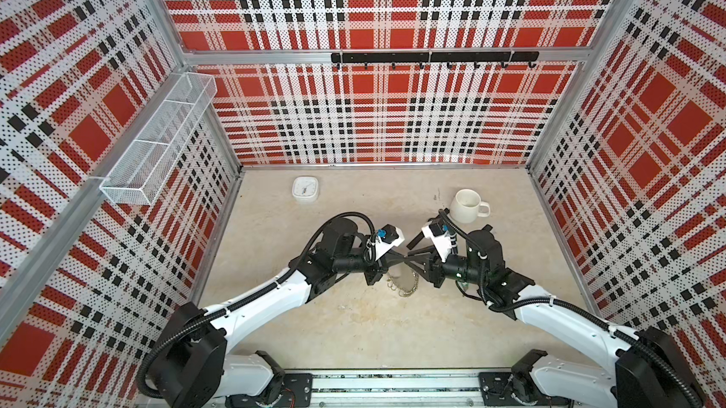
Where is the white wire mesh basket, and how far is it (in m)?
(134, 180), 0.690 m
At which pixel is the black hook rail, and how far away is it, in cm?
(422, 58), 92.2 cm
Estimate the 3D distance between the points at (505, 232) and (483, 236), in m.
0.468
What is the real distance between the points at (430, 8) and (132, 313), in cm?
107.1
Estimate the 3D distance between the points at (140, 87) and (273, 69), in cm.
35.6
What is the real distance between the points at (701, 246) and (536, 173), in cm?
66.5
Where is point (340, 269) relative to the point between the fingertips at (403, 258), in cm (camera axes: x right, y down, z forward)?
-14.4, 0.3, -9.7
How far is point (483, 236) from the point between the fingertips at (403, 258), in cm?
20.7
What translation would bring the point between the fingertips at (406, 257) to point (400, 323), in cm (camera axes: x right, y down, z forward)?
-0.7, 19.7, 7.9
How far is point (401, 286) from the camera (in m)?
0.907
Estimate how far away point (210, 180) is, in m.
1.104
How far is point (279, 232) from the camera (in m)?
1.055
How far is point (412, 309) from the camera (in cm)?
88.2
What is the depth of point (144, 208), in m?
0.788
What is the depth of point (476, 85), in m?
1.030
